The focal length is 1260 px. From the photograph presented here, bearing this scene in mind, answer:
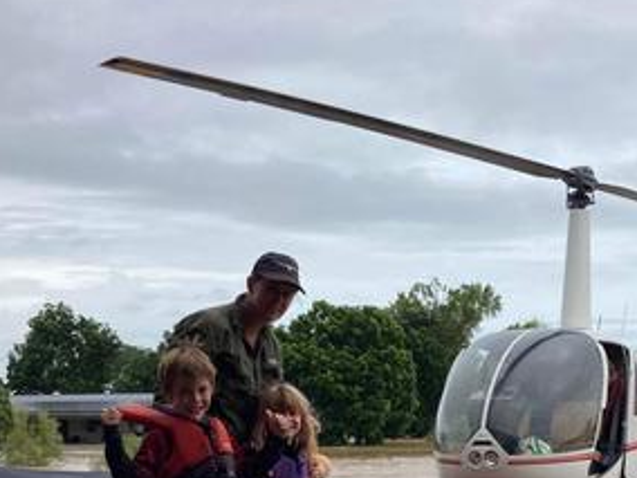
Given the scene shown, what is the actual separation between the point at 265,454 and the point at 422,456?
54.4 m

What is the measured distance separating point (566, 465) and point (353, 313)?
56.5m

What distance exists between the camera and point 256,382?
516 cm

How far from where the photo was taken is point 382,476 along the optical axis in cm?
4332

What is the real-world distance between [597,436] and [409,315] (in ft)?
222

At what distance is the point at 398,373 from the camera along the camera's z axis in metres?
65.0

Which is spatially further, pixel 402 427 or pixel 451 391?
pixel 402 427

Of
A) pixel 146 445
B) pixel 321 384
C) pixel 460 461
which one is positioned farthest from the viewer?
pixel 321 384

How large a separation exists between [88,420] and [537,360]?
73.4m

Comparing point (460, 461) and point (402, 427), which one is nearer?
point (460, 461)

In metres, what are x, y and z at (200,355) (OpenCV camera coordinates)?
(-0.42, 0.42, 4.58)

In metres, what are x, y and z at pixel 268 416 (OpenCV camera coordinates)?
(-0.19, 0.66, 4.71)

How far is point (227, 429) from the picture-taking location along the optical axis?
5037 mm

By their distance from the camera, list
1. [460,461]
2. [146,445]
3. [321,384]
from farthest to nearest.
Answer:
[321,384]
[460,461]
[146,445]

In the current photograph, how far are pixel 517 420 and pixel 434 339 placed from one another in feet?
219

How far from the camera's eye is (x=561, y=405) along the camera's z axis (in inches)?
367

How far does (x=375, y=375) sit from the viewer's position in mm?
63784

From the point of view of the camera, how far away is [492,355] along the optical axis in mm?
9648

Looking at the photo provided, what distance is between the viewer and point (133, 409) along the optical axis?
4285mm

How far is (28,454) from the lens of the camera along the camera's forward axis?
49457 mm

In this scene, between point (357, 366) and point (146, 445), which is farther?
point (357, 366)

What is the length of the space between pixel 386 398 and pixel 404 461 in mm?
10176

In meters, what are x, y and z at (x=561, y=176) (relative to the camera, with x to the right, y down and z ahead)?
(2.10, -0.54, 10.79)
